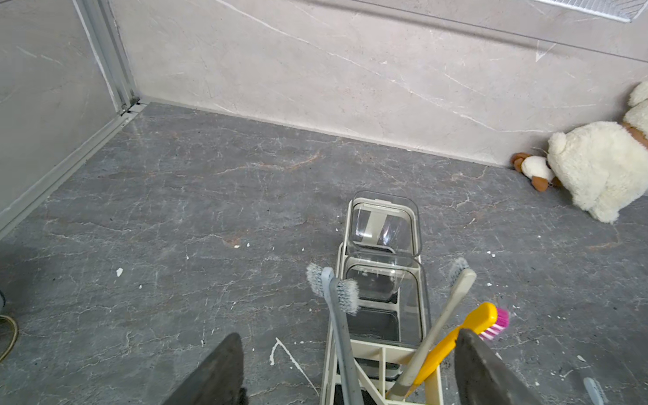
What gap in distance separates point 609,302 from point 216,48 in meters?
0.740

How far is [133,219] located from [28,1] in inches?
13.05

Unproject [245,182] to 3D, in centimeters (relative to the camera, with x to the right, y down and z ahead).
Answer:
(-12.3, -3.2, 48.6)

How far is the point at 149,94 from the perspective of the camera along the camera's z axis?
2.110 ft

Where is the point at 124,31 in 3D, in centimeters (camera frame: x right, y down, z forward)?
(-36.2, -29.4, 56.2)

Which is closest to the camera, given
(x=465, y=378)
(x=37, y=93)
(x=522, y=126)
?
(x=465, y=378)

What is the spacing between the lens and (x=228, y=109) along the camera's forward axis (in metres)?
0.634

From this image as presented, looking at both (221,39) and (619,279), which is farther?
(221,39)

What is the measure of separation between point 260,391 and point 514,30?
0.583 metres

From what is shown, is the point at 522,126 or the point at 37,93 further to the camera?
the point at 522,126

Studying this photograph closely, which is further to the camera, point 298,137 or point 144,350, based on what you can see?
point 298,137

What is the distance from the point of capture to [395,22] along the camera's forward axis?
1.527 ft

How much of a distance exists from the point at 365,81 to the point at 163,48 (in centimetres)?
38.2

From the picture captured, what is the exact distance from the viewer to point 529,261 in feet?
1.413

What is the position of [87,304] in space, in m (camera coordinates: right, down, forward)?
(-0.253, 0.101, 0.352)

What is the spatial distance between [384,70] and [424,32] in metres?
0.088

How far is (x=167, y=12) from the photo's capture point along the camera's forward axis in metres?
0.524

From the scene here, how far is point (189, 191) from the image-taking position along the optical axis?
465 millimetres

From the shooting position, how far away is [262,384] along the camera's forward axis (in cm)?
31.1

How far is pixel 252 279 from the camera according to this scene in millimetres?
382

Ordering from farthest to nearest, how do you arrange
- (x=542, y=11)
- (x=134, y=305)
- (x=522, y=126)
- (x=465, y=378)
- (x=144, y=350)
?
(x=522, y=126), (x=542, y=11), (x=134, y=305), (x=144, y=350), (x=465, y=378)

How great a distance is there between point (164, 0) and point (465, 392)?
64.5cm

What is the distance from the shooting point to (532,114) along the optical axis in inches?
20.63
